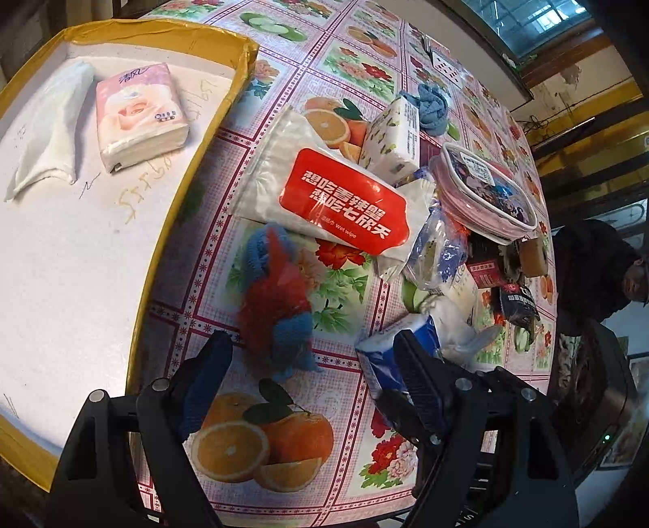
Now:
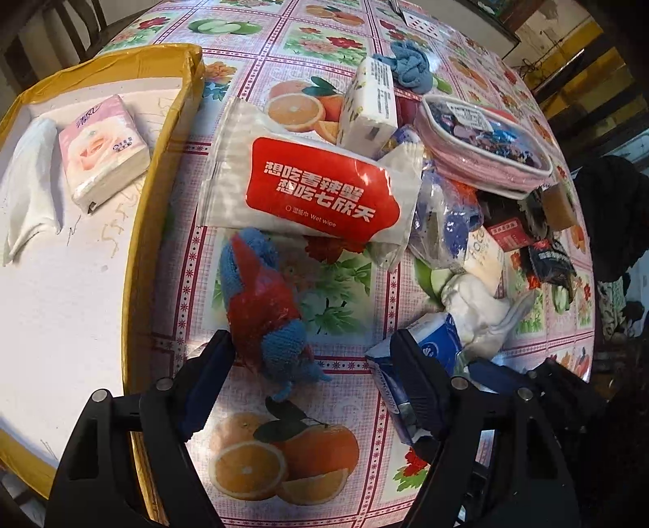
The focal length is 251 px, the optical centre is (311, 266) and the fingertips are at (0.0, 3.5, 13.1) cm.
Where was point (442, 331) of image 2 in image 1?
[424, 331]
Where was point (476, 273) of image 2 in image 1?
[452, 299]
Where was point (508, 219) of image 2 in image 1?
[487, 260]
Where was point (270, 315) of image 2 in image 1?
[286, 305]
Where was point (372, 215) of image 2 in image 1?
[387, 234]
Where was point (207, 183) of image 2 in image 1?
[247, 177]
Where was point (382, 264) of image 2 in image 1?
[382, 275]
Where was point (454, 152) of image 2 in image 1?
[463, 198]
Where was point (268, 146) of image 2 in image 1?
[312, 157]
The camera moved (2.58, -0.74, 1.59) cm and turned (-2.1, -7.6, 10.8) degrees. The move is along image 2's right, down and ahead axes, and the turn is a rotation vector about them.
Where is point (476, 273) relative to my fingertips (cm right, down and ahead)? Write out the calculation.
Match in image 1: (452, 299)
Lens distortion: too large to triangulate
Depth ≈ 15.0 cm
Right of the camera ≈ 11.7 cm
Down from the camera ≈ 0.5 cm
From the fingertips = (right, down, depth) - fingertips = (11.7, 0.5, 15.0) - (0.0, 3.5, 13.1) = (11.7, -3.0, 1.9) cm
Is that point where the fingertips would close? no
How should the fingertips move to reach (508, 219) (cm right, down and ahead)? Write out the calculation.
Match in image 1: (487, 260)
Lens distortion: too large to triangulate
Depth ≈ 14.6 cm
Right of the camera ≈ 15.1 cm
Down from the camera ≈ -3.6 cm
From the fingertips = (right, down, depth) - fingertips = (15.1, -3.6, 14.6) - (0.0, 3.5, 13.1) = (15.1, -7.1, 1.5) cm
Is that point where the fingertips would close? no
